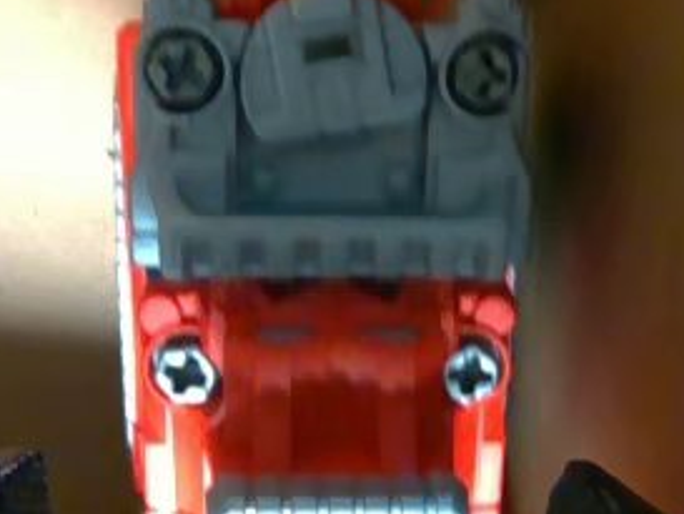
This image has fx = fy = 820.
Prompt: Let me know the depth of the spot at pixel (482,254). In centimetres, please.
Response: approximately 10.8 cm

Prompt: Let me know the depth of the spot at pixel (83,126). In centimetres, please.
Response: approximately 16.1 cm

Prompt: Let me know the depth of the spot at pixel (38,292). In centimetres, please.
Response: approximately 16.9 cm

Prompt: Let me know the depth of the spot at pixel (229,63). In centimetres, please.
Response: approximately 10.4 cm

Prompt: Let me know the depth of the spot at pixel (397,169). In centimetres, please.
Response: approximately 10.7 cm

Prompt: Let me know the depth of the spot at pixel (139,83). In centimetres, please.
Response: approximately 10.4 cm

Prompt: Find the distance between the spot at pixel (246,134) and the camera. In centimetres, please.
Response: approximately 10.6 cm

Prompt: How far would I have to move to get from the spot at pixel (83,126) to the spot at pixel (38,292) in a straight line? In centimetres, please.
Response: approximately 3.7 cm

